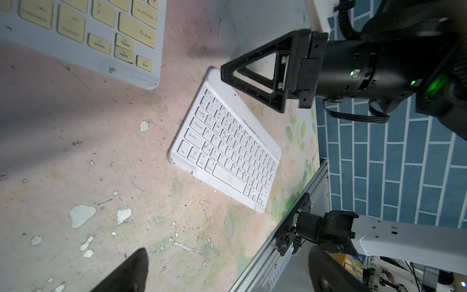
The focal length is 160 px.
**Relative to the gripper, is the yellow-keyed keypad near (70, 26) on the left?**
Yes.

**How far forward is the yellow-keyed keypad near (70, 26), measured from the fingertips along where the gripper points in mm?**
Around 74 mm.

**Given the wrist camera frame, should the end effector be moved up or down to point directly at the yellow-keyed keypad near (70, 26)?**
Up.

